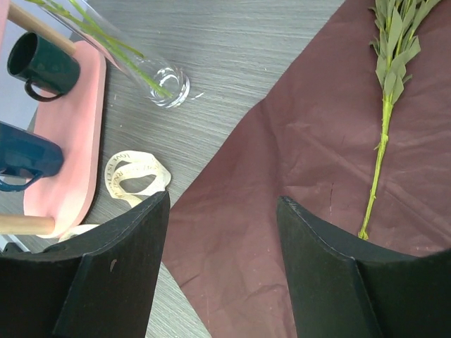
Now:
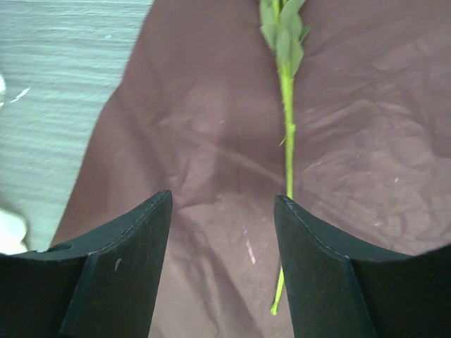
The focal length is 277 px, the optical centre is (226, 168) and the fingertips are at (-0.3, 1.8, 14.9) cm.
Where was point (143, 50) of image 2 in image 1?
[287, 78]
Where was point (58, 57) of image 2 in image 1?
[229, 77]
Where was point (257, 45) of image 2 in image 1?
[369, 85]
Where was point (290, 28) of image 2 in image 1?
[397, 72]
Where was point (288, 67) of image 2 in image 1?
[390, 97]
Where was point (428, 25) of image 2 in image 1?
out of view
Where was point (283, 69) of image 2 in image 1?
[387, 97]
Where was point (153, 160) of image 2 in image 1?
[274, 149]
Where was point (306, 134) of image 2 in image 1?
[396, 148]
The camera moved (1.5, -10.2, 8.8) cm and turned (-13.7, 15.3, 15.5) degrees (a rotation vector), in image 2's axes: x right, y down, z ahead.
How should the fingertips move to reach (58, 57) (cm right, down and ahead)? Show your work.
Match in image 1: (229, 77)
Lens distortion: small
Corrected for the turn = (229, 77) rotated by (13.7, -15.3, -15.5) degrees = (110, 3)
Parallax in y = 3 - 57 = -54 px
Pixels from centre = 3 - 168 = -165 px
Depth = (focal length * move down - pixels from centre * move ahead) / parallax = (277 * (-10.2) - (-165) * 8.8) / (-54) = (-2825.4 - (-1452)) / (-54) = -1373.4 / (-54) = 25.4 cm
Right of the camera ~ -15.6 cm
Down from the camera ~ -10.4 cm
From the fingertips = (right, down, depth) - fingertips = (-15.6, -10.4, 25.4) - (-0.3, 1.8, 14.9) = (-15.3, -12.2, 10.5) cm
Between the fingers? no
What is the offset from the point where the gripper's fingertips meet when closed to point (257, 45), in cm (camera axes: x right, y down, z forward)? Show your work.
Match in image 1: (369, 85)
Lens distortion: small
Corrected for the turn = (369, 85) rotated by (13.7, -15.3, -15.5) degrees = (260, -10)
Parallax in y = -10 - 45 = -55 px
Pixels from centre = -10 - 168 = -178 px
Depth = (focal length * move down - pixels from centre * move ahead) / parallax = (277 * (-10.2) - (-178) * 8.8) / (-55) = (-2825.4 - (-1566.4)) / (-55) = -1259 / (-55) = 22.9 cm
Right of the camera = (x - centre x) * depth / focal length = (257 - 226) * 22.9 / 277 = 2.6 cm
Down from the camera = (y - centre y) * depth / focal length = (45 - 168) * 22.9 / 277 = -10.2 cm
From the fingertips = (right, down, depth) - fingertips = (2.6, -10.2, 22.9) - (-0.3, 1.8, 14.9) = (2.9, -12.0, 8.0) cm
Between the fingers? no
